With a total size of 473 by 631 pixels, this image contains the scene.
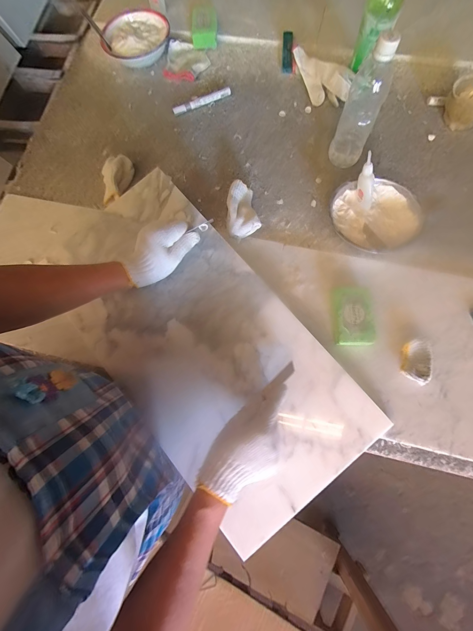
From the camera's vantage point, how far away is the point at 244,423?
0.36 metres

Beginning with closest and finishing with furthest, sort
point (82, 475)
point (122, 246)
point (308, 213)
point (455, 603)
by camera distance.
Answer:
point (82, 475)
point (122, 246)
point (308, 213)
point (455, 603)

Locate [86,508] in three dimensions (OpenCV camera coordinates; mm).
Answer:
(-105, 135, 185)

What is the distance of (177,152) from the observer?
1.941 ft

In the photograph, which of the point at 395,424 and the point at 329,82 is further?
the point at 329,82

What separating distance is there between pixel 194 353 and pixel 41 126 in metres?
0.66

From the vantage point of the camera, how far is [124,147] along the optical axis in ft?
1.98

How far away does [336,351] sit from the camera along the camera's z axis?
17.68 inches

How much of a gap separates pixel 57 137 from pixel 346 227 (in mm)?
685

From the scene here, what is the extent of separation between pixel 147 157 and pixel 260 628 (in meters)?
0.94

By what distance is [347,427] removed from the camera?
1.330 feet

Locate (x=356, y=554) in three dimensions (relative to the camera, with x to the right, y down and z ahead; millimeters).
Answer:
(450, 894, 998)

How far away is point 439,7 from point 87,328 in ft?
3.57

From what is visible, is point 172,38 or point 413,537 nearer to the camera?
point 172,38

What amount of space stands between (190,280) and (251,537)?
16.11 inches

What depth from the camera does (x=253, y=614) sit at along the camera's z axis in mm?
471

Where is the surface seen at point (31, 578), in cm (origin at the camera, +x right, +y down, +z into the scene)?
(-11.4, 14.6, 14.8)

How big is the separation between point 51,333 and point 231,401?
13.99 inches

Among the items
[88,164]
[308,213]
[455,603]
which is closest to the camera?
[308,213]

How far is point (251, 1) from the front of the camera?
67.1 cm

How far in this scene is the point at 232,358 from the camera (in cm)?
44.3

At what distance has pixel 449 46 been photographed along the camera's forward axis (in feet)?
2.09

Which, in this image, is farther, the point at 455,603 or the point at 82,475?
the point at 455,603
